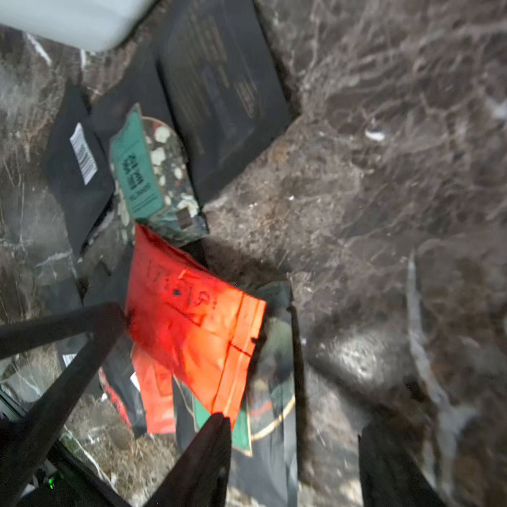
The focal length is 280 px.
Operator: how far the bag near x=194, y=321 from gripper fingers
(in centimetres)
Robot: ~5.5 cm.
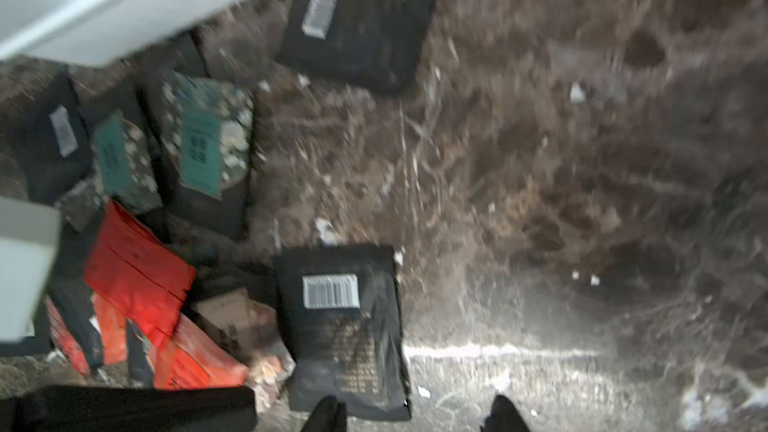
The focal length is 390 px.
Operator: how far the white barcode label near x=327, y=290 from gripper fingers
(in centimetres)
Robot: ~13.5 cm.
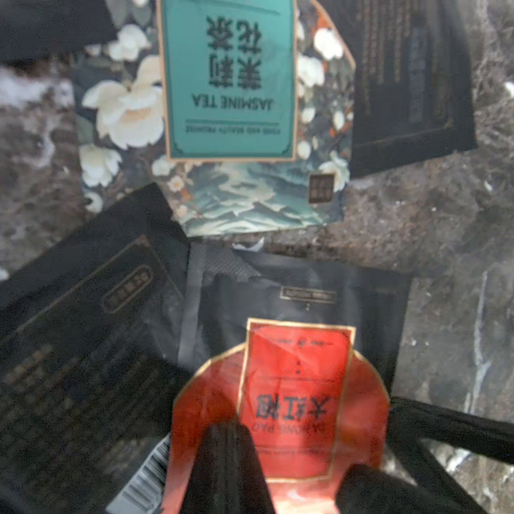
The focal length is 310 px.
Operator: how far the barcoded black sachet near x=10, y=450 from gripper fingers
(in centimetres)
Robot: ~5.8 cm.
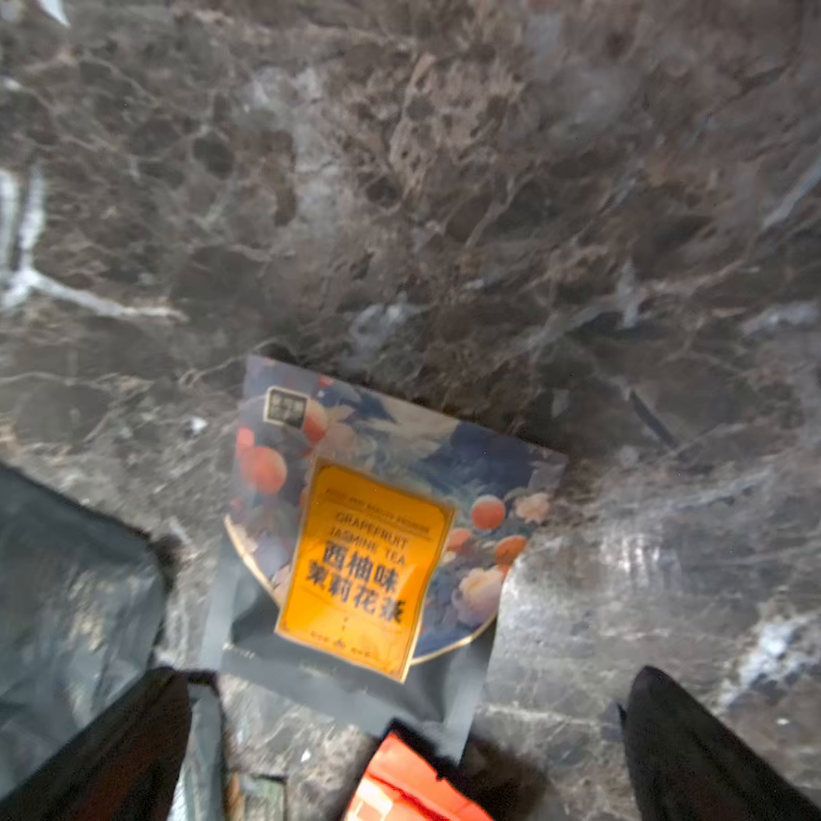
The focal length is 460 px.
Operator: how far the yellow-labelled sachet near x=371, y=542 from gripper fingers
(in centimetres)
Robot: ~3.5 cm.
